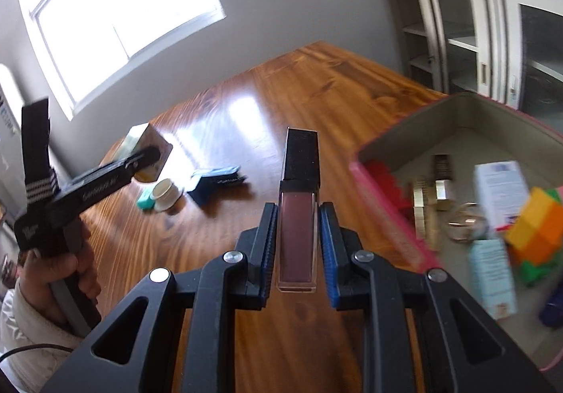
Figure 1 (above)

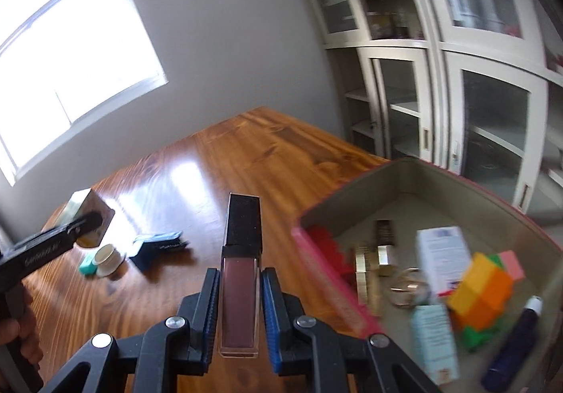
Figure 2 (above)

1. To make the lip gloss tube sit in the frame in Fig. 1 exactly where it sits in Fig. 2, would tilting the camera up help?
yes
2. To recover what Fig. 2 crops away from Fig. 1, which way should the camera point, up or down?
down
